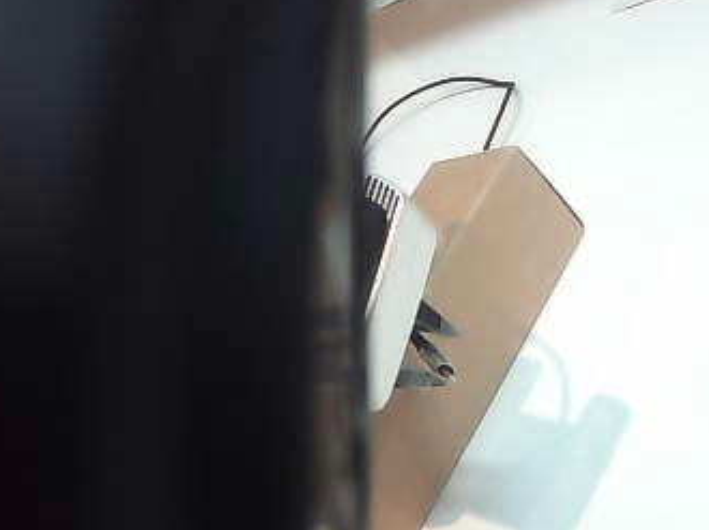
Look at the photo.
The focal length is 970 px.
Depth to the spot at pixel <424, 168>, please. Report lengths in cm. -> 71.1 centimetres
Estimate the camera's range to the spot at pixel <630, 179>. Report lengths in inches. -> 20.7 inches
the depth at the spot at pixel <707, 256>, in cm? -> 44.0 centimetres
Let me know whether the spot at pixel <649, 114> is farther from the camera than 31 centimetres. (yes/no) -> yes
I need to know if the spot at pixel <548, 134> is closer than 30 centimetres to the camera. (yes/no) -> no
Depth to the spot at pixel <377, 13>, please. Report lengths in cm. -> 104.4 centimetres
